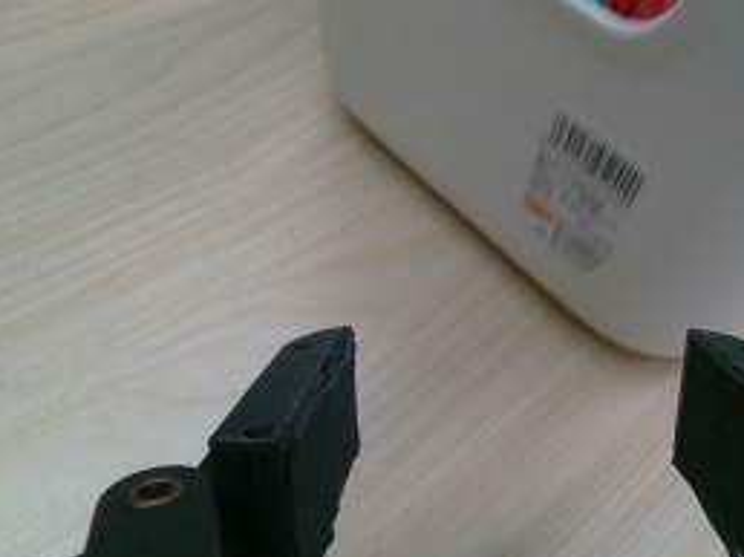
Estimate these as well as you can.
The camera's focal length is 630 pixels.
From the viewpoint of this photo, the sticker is 14cm away.
